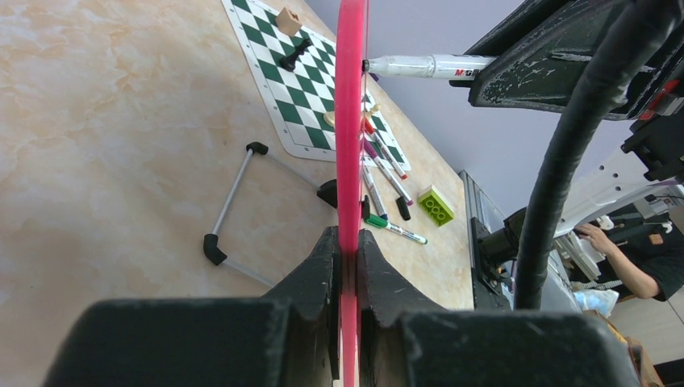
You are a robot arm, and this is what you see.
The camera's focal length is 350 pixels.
left or right of the gripper, the purple marker at (371, 152)?
Right

How far does the TCP still need to travel forward to reach the level of the purple marker at (371, 152)? A rough figure will do.
Around 14 inches

